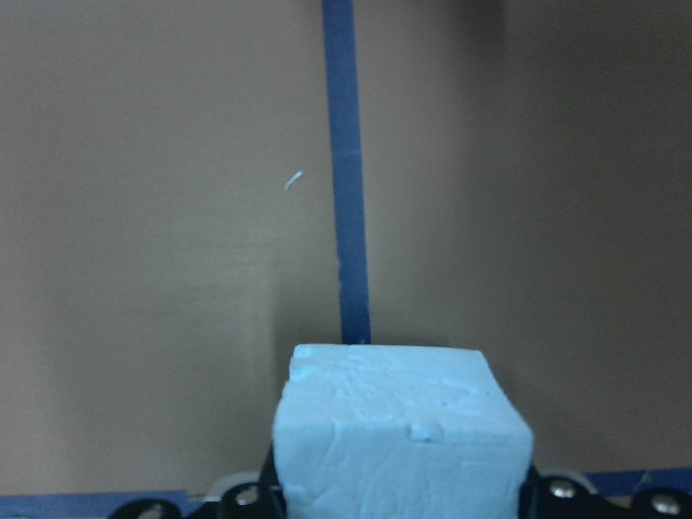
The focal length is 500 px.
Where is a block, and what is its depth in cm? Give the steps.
Position in the image: (390, 431)
Opposite edges: (273, 431), (530, 431)
Size in the image = 530 - 273 = 257 px
True size: about 5.8 cm
Distance from the camera = focal length * true size / size in the image = 500 * 5.8 / 257 = 11.3 cm
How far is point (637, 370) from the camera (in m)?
0.17
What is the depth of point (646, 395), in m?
0.17
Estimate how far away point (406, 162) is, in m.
0.16
